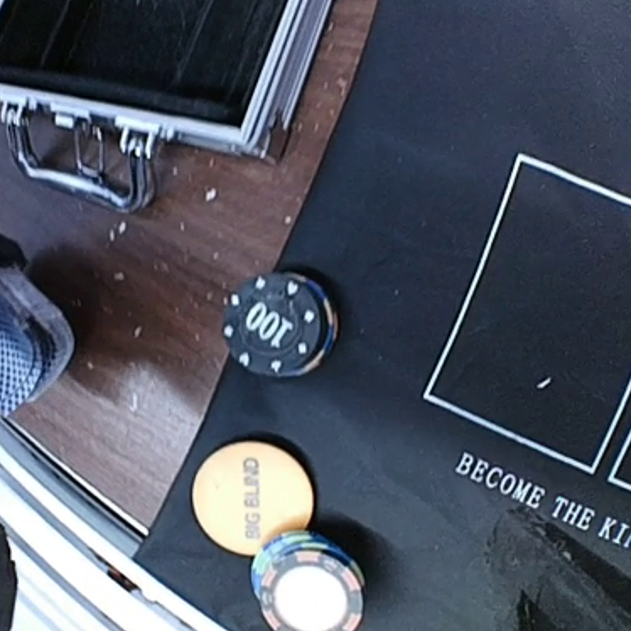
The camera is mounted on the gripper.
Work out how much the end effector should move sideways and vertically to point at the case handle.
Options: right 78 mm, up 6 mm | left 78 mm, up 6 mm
left 78 mm, up 6 mm
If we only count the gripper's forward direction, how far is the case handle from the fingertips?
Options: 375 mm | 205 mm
205 mm
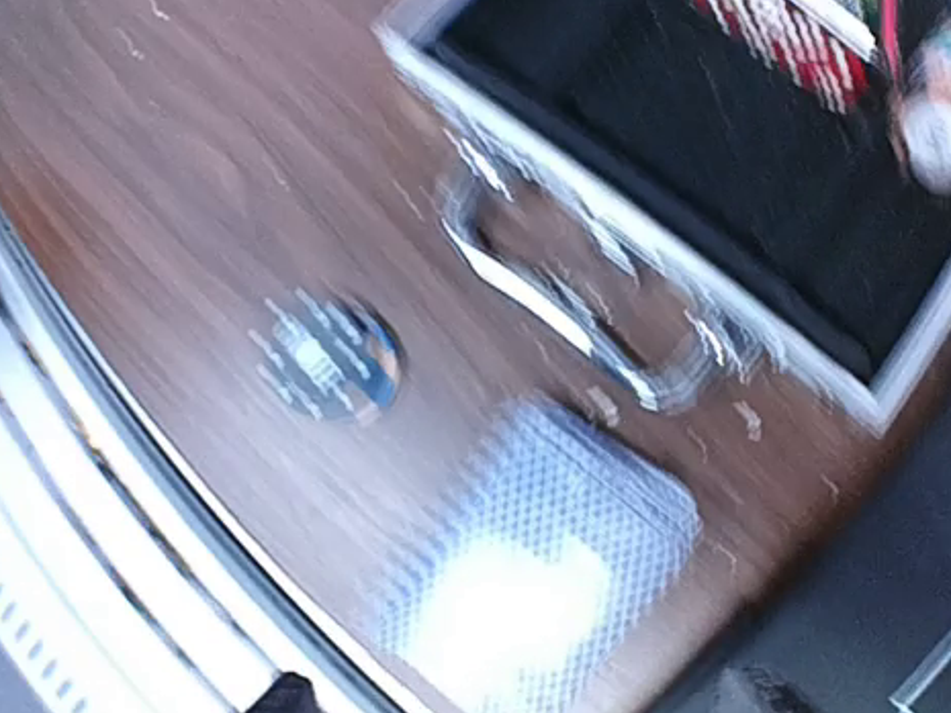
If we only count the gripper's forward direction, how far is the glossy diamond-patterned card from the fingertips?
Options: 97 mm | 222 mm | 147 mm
97 mm
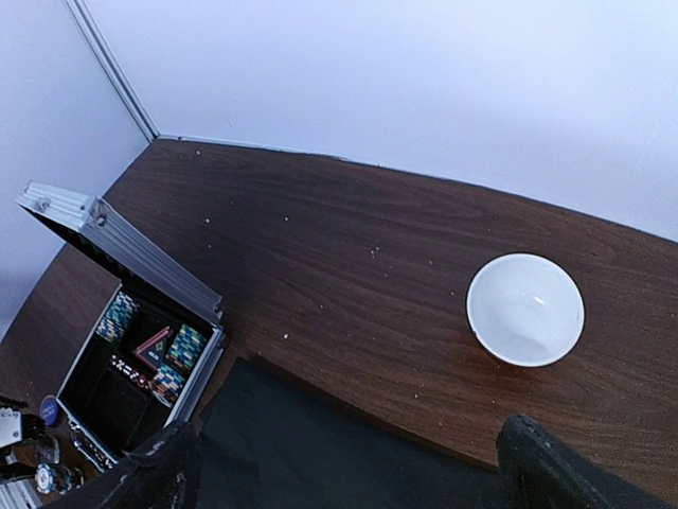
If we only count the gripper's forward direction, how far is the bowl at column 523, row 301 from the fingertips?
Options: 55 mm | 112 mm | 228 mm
228 mm
